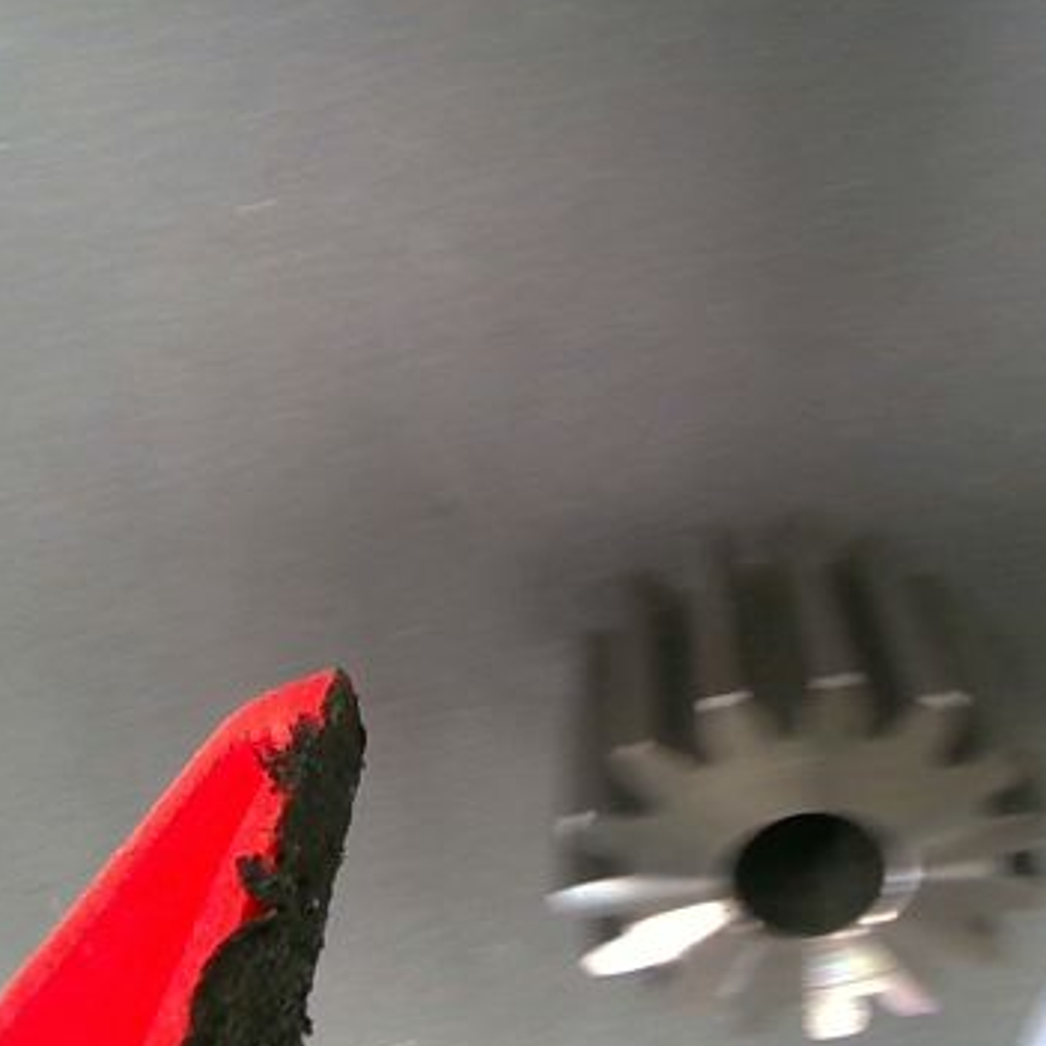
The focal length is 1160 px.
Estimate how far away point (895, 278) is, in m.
0.096
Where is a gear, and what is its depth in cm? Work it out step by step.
Pixel: (794, 832)
Endpoints: (773, 1019), (853, 555)
Size in pixels = sqrt((853 - 773)^2 + (1019 - 555)^2) = 471 px
Real size ≈ 4.2 cm
Depth = focal length * real size / size in pixels = 1160 * 4.2 / 471 = 10.3 cm
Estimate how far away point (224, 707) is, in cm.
11.4
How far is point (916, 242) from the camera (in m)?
0.094
